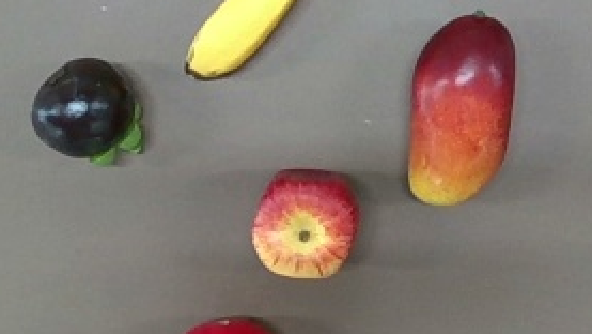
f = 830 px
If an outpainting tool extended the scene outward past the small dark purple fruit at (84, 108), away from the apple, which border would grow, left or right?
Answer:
left
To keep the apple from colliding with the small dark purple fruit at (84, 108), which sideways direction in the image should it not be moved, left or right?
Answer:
left
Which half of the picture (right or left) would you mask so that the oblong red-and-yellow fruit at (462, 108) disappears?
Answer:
right
